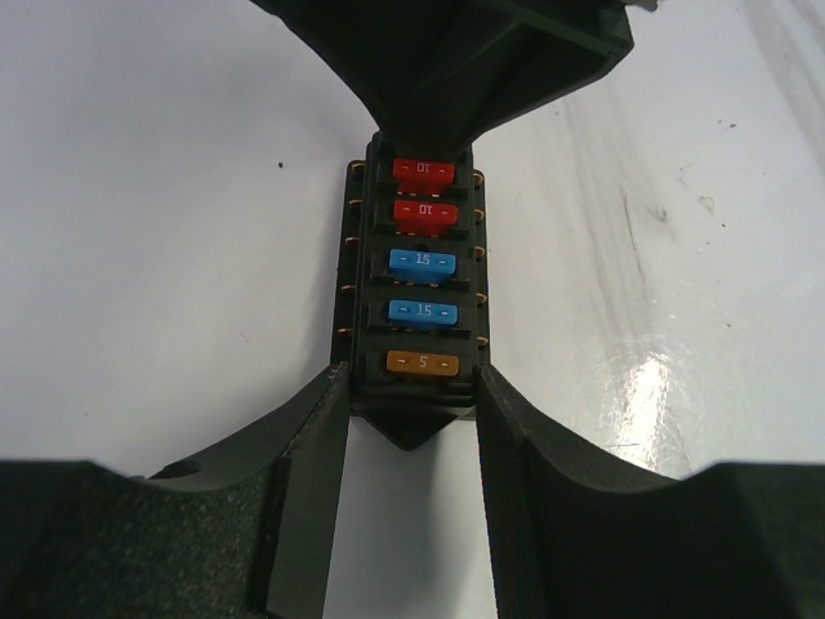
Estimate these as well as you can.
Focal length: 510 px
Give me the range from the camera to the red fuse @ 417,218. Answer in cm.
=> 14.9
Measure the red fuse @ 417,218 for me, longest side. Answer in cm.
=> 1.9
